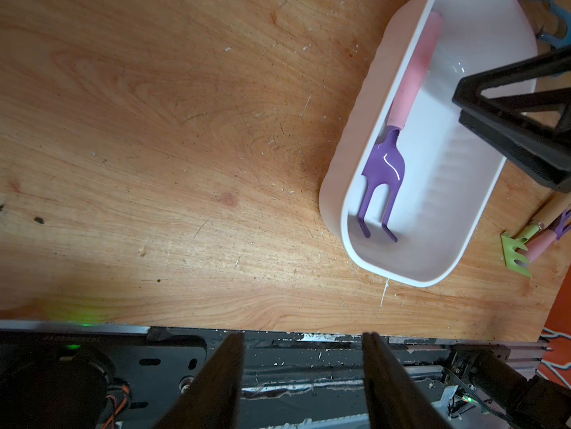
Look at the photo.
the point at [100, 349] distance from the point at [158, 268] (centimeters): 7.1
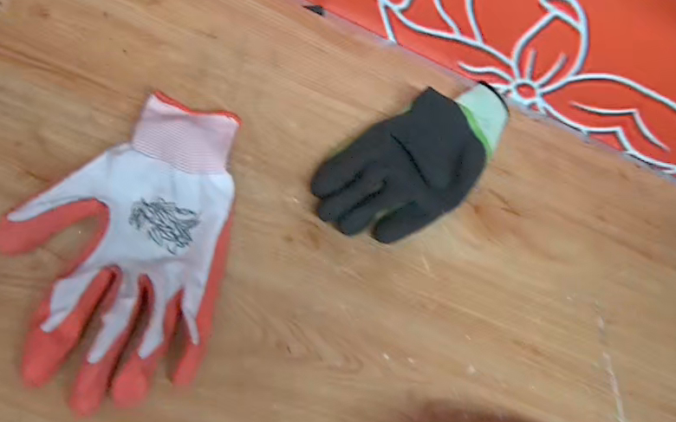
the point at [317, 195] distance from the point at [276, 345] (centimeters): 11.6
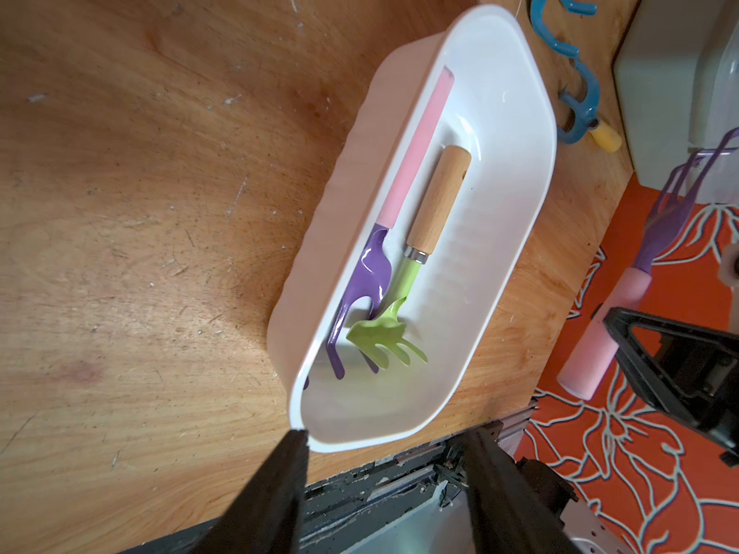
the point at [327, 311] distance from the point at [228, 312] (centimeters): 7.5
